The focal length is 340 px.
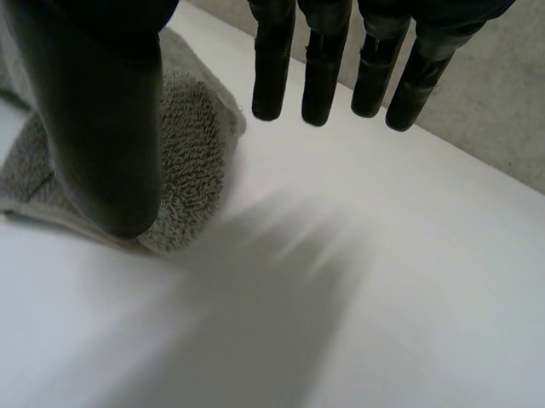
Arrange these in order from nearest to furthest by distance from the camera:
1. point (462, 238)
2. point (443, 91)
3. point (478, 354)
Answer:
point (478, 354) < point (462, 238) < point (443, 91)

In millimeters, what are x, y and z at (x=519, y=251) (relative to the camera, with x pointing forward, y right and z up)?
(465, 350, -70)

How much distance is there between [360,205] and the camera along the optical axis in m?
0.451

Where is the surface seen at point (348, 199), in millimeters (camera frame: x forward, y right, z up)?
(452, 106, 3)

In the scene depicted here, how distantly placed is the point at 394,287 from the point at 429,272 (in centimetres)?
5.9

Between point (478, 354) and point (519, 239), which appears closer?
point (478, 354)

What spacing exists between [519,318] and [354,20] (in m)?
0.571

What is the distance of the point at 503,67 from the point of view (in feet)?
1.818

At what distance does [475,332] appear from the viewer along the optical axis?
359 millimetres

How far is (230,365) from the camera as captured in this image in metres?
0.281

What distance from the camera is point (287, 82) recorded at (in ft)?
2.046

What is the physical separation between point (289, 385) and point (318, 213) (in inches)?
7.93

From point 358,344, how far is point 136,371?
19.9cm

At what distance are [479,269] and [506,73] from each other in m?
0.354

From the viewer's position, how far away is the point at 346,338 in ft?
1.059

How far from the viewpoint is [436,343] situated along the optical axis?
1.115 feet

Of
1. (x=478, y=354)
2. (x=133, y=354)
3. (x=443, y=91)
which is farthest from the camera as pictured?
(x=443, y=91)

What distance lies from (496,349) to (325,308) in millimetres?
190

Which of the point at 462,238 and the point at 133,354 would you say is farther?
the point at 462,238

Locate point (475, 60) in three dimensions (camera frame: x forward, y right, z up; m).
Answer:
(0.571, 0.355, 0.242)

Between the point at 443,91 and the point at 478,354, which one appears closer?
the point at 478,354

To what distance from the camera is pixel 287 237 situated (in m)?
0.382

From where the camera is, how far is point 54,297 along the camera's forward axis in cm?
27.8
